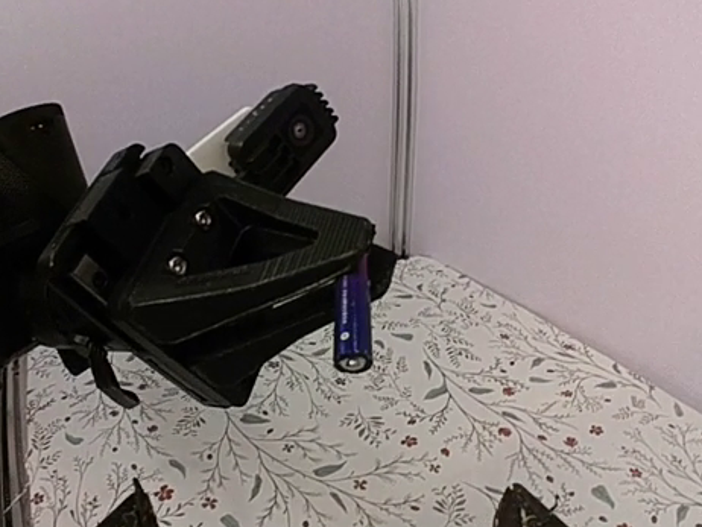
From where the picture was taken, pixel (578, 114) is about 63.0 centimetres away.
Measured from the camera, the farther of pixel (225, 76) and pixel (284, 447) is pixel (225, 76).
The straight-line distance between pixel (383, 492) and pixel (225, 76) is 60.7 centimetres.
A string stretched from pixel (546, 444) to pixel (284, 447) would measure 27.4 centimetres.
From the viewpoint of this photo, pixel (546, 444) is 50.3 centimetres away.
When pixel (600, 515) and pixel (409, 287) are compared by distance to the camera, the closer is pixel (600, 515).
